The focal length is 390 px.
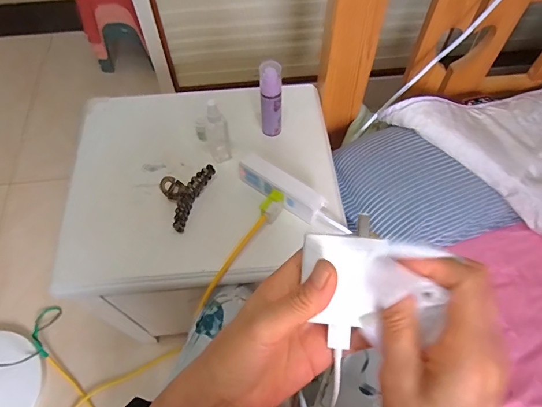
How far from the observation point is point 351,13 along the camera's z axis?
632 millimetres

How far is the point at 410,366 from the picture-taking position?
0.704 feet

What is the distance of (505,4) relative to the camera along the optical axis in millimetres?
685

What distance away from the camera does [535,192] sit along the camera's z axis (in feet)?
2.281

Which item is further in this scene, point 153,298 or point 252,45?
point 252,45

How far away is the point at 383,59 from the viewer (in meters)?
1.242

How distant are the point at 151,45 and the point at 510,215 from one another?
3.203 feet

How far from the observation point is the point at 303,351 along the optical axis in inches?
10.42

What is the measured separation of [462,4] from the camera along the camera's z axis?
66.0 cm

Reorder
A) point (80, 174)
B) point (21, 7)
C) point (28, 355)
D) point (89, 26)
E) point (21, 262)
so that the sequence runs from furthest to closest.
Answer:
point (21, 7), point (89, 26), point (21, 262), point (28, 355), point (80, 174)

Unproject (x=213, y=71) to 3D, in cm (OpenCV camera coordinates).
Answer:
(-17.7, -40.5, 119.7)

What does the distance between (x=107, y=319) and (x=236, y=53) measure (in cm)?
85.6

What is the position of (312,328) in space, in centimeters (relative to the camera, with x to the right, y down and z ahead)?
(2.9, 8.7, 27.1)

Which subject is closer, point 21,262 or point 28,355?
point 28,355

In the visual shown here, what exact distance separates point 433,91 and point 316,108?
0.273 metres

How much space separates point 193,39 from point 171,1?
0.123 meters

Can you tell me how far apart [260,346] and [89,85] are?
1.467 m

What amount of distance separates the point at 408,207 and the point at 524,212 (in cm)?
21.2

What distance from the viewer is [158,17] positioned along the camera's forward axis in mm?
1031

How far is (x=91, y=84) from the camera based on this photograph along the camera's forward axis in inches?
56.62

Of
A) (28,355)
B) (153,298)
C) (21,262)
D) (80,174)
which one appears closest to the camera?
(80,174)

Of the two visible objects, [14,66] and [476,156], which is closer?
[476,156]

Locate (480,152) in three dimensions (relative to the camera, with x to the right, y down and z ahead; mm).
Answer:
(393, -96, 728)
